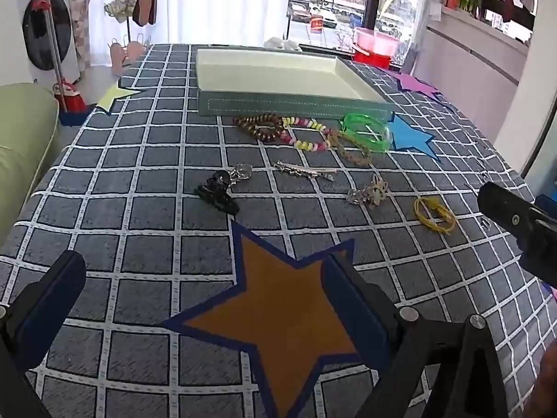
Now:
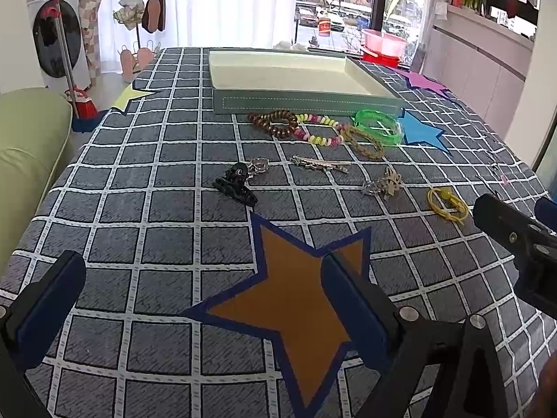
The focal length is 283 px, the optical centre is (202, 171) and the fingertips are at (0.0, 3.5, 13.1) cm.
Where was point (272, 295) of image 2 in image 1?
[250, 308]
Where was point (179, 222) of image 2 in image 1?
[159, 230]
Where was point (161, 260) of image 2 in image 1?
[141, 269]
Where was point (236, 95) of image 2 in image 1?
[222, 97]
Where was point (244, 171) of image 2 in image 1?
[226, 178]
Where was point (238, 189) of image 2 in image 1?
[219, 197]
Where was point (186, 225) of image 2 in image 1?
[167, 234]
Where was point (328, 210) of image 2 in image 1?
[311, 219]
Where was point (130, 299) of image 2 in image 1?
[109, 308]
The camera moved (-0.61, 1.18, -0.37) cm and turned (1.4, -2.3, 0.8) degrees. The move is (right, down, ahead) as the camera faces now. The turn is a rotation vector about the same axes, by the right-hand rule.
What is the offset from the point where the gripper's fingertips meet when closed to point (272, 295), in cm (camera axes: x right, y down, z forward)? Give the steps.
Match in image 1: (250, 308)
Lens distortion: large, but it mostly cancels out here
Without the rotation = (250, 308) rotated by (-1.4, 2.3, -0.8) degrees = (264, 317)
Disparity in y = 317 - 295 = 22 px
Pixels from centre = 317 - 171 = 146 px
Depth = (focal length * move down - pixels from centre * move ahead) / disparity = (283 * 1.18 - 146 * (-0.37)) / 22 = (333.94 - (-54.02)) / 22 = 387.96 / 22 = 17.6 cm
Right of the camera: about 4.8 cm
Down from the camera: about 8.5 cm
Offset = (right, down, depth) - fingertips = (4.8, 8.5, 17.6) - (0.0, 3.5, 13.1) = (4.8, 5.0, 4.5) cm
If I closed now, would that point be between the fingertips? no
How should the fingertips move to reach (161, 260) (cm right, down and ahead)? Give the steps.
Match in image 1: (141, 269)
Lens distortion: too large to triangulate
Depth by eye: about 19.4 cm
Right of the camera: about -2.9 cm
Down from the camera: about 6.3 cm
Offset = (right, down, depth) - fingertips = (-2.9, 6.3, 19.4) - (0.0, 3.5, 13.1) = (-2.9, 2.8, 6.3) cm
If I closed now, would that point be between the fingertips? no
